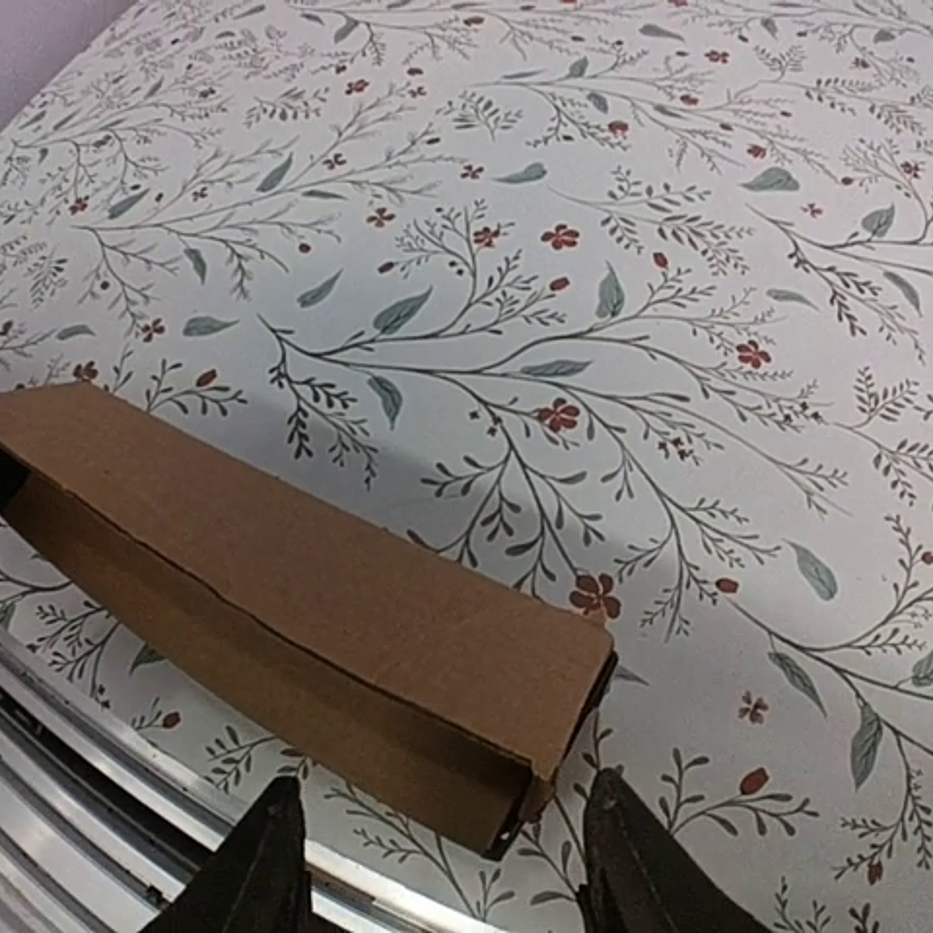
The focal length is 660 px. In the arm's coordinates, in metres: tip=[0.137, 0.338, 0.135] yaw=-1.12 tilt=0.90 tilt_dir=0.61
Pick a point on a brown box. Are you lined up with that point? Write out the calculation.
Brown box: at (428, 681)
Spot straight below the gripper: (514, 778)
Error right in the image ≈ -0.005 m
Error up in the image ≈ 0.021 m
Image right, in the arm's axes = (cos(yaw), sin(yaw)) = (cos(-1.12), sin(-1.12)) = (0.436, -0.900)
Image up, in the arm's axes = (-sin(yaw), cos(yaw)) = (0.900, 0.436)
Move = error right × image right + error up × image up = -0.005 × (0.436, -0.900) + 0.021 × (0.900, 0.436) = (0.017, 0.014) m
Goal = tip + move = (0.137, 0.338) + (0.017, 0.014) = (0.154, 0.352) m
Length of the move = √(0.017² + 0.014²) = 0.022 m
Lined up (within 0.02 m)? 0.022 ≥ 0.02, so no
